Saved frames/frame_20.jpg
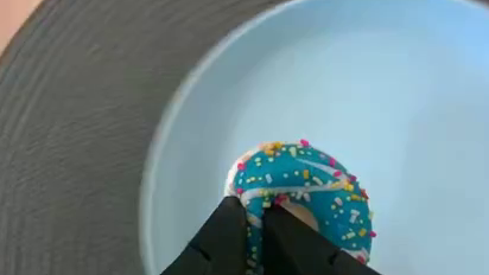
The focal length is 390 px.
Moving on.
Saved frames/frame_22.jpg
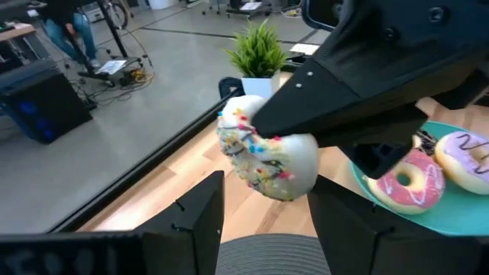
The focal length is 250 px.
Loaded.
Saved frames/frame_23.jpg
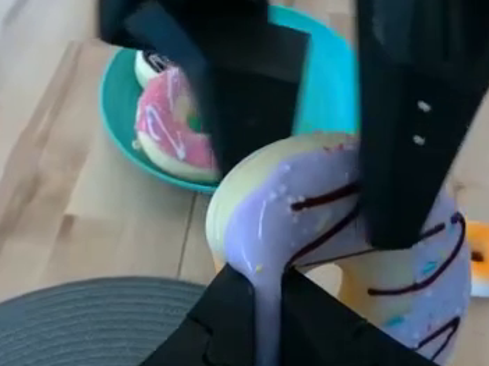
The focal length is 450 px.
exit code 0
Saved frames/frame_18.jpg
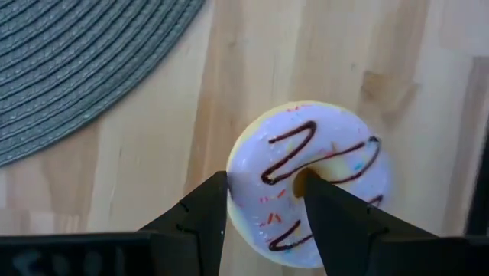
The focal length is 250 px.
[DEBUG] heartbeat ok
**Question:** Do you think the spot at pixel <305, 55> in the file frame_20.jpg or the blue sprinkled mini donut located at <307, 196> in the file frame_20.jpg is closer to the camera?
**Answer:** The blue sprinkled mini donut located at <307, 196> in the file frame_20.jpg

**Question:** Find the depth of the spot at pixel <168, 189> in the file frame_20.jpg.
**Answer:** Roughly 6 inches

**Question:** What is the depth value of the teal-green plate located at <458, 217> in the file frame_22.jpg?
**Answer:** Roughly 11 inches

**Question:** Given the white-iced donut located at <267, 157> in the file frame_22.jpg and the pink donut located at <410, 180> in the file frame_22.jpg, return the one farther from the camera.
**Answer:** The pink donut

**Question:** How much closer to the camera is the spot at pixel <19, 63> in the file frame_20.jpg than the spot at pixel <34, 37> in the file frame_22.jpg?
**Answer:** 90 inches

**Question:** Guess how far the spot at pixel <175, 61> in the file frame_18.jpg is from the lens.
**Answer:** Roughly 5 inches

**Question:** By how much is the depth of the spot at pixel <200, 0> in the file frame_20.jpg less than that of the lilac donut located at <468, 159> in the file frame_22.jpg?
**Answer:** 5 inches

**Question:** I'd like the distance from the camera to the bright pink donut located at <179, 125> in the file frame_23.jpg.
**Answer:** Roughly 12 inches

